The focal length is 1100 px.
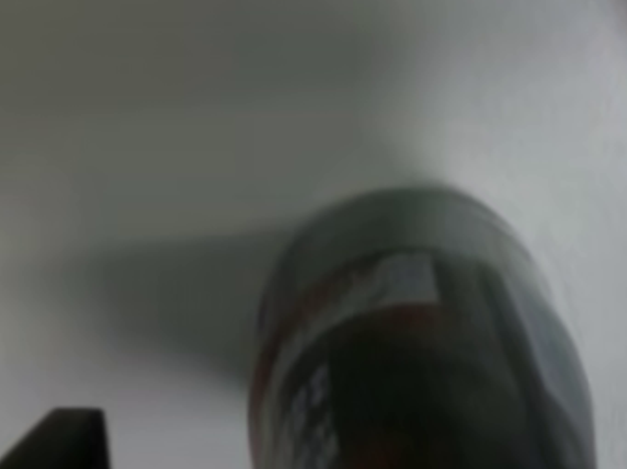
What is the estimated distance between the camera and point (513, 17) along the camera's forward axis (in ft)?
0.536

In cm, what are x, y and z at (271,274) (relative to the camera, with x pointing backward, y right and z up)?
(-18.0, -0.7, -0.7)

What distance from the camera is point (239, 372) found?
18.7 cm

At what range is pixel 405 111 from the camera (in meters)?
0.169

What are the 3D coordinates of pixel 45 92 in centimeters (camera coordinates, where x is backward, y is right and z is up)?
(-16.9, -4.0, 2.1)

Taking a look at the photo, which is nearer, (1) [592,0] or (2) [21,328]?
(1) [592,0]

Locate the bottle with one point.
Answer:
[418,409]

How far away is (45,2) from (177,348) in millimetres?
60

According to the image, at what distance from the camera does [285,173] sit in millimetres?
173

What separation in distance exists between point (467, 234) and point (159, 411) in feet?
0.200

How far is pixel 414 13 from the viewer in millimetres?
163

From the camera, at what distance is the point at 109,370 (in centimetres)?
18.7

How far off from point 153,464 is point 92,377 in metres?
0.019

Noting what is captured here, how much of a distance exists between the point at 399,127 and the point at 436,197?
13 mm

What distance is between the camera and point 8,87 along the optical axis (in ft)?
0.552

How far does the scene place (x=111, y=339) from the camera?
18.5 centimetres
